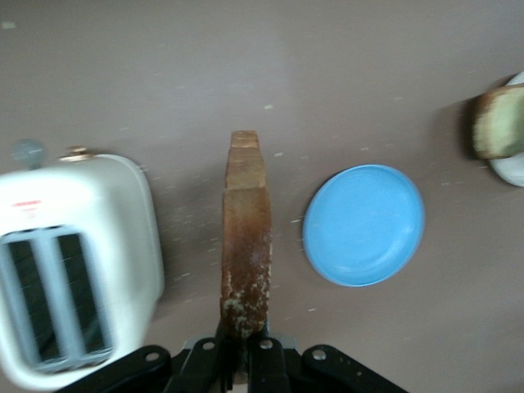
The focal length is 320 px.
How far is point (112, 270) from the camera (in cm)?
30.1
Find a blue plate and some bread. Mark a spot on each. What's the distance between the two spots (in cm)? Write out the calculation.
Blue plate: at (364, 217), depth ≈ 51.1 cm
Bread: at (499, 123), depth ≈ 46.0 cm
Difference in the image plane ≈ 23.0 cm
Depth difference = 51.1 − 46.0 = 5.1 cm
Distance = √(difference in the image plane² + depth difference²) = √(23.0² + 5.1²) = 23.6 cm
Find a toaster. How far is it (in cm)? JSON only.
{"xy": [83, 273], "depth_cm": 32.8}
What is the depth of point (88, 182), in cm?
29.0
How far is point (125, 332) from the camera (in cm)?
31.6
